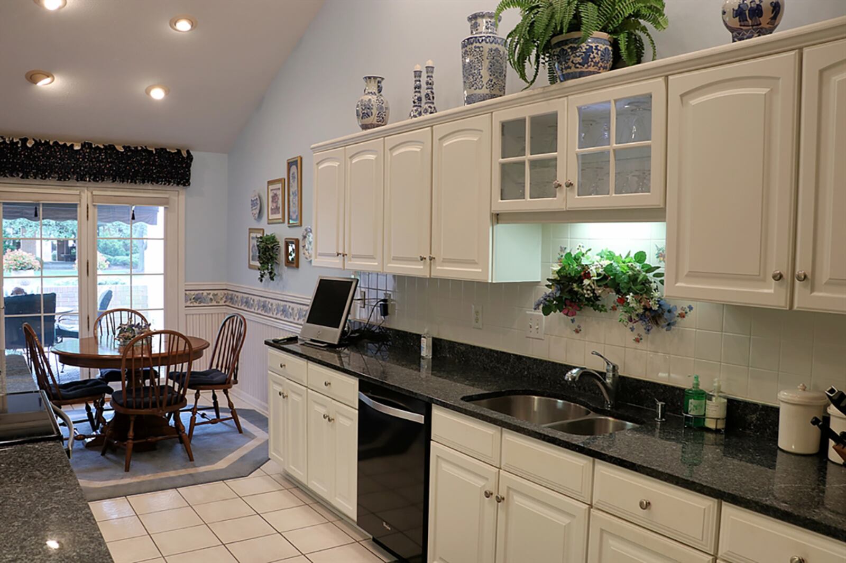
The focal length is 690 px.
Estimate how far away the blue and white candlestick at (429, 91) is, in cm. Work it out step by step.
Endpoints: (426, 62), (429, 114)
Actual size ≈ 27.6 cm
Size in the image = √((429 − 426)² + (114 − 62)²) = 52 px
Distance = focal length × actual size ÷ size in the image = 690 × 27.6 ÷ 52 = 366.2 cm
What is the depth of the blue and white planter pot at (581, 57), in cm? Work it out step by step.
Endpoints: (550, 56), (613, 56)
Actual size ≈ 23.4 cm
Size in the image = 613 − 550 = 63 px
Distance = focal length × actual size ÷ size in the image = 690 × 23.4 ÷ 63 = 256.3 cm
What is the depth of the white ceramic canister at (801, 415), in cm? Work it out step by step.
Endpoints: (802, 384), (802, 454)
Actual size ≈ 21.7 cm
Size in the image = 454 − 384 = 70 px
Distance = focal length × actual size ÷ size in the image = 690 × 21.7 ÷ 70 = 213.9 cm
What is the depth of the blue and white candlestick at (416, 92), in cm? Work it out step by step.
Endpoints: (419, 65), (414, 118)
Actual size ≈ 29.0 cm
Size in the image = √((419 − 414)² + (118 − 65)²) = 53 px
Distance = focal length × actual size ÷ size in the image = 690 × 29.0 ÷ 53 = 377.5 cm
